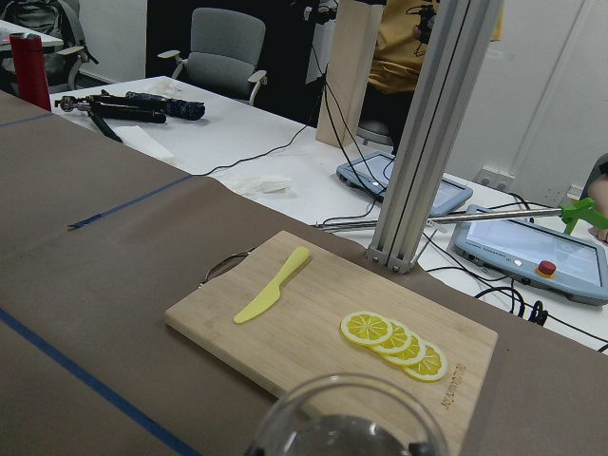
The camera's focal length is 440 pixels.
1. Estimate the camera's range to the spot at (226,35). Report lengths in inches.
About 97.4in
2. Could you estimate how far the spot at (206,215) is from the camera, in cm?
About 70.5cm
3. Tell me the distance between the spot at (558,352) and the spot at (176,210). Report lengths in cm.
About 57.7cm
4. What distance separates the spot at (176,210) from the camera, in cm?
About 70.2cm
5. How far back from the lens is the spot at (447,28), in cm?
About 48.1cm
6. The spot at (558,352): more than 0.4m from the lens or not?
Yes
